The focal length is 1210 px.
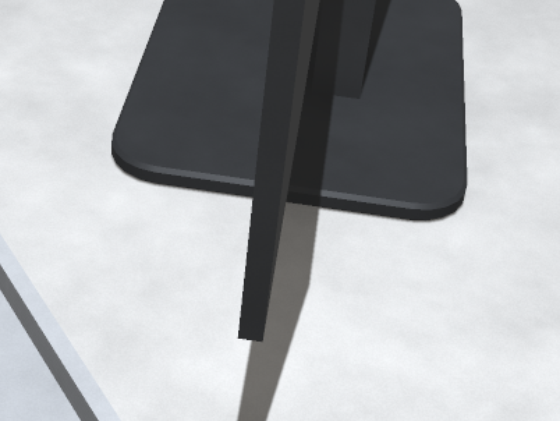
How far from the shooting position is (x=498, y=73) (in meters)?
0.67

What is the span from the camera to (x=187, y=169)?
21.91 inches

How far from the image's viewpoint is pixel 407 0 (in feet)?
2.31

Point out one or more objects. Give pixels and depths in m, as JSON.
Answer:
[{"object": "monitor", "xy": [348, 115], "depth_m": 0.605}]

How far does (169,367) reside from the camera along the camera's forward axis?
0.47 metres

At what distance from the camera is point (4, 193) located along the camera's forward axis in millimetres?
546

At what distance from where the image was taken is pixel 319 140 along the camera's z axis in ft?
1.92

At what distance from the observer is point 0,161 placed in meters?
0.56
